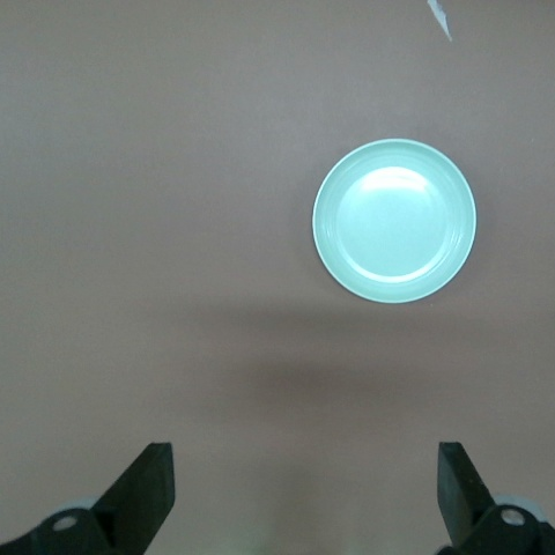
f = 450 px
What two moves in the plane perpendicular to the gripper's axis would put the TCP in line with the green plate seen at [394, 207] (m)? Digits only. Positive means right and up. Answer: (+0.08, +0.12)
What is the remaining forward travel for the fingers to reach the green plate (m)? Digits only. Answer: 0.41
